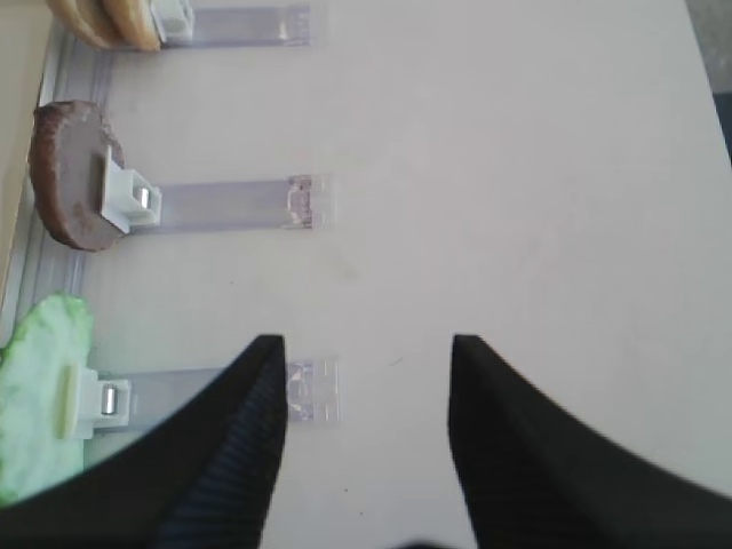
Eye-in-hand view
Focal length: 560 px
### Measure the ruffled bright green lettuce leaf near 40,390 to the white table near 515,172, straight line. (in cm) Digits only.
30.9

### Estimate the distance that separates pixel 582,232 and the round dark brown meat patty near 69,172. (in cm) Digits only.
31.2

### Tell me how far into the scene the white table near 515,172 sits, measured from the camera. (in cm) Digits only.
38.7

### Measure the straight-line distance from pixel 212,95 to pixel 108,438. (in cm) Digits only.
24.0

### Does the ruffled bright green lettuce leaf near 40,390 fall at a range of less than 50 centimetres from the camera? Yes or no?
yes

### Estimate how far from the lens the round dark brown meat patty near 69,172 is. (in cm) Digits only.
30.1

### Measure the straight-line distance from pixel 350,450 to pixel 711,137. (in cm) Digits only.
32.5

